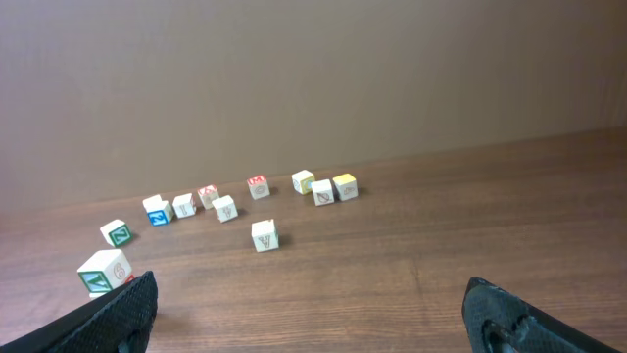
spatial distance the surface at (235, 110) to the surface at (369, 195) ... 12 inches
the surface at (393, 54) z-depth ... 22 inches
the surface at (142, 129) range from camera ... 25 inches
